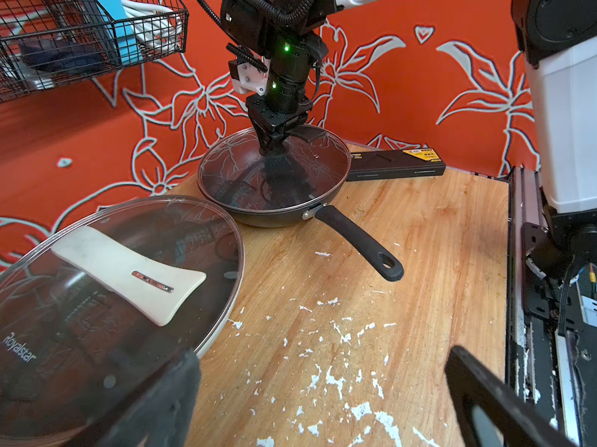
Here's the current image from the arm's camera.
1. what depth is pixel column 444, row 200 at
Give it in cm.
52.1
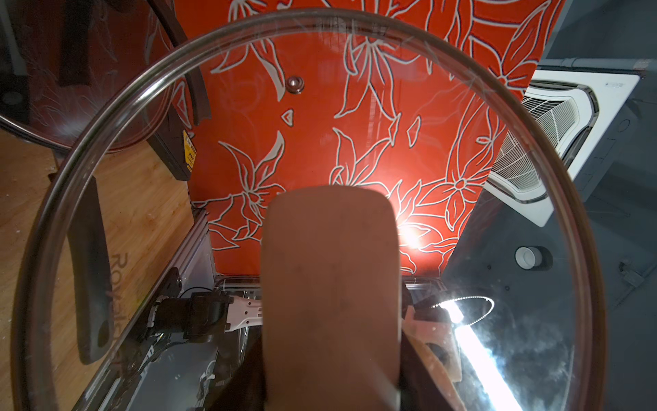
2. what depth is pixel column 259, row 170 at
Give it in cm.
68.4
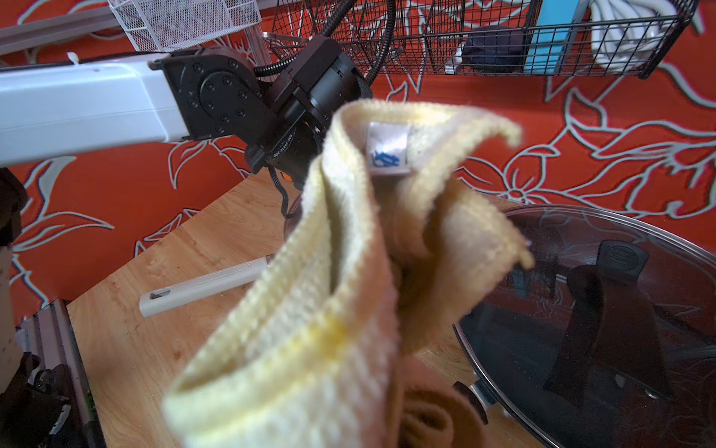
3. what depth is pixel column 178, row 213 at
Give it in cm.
72.9
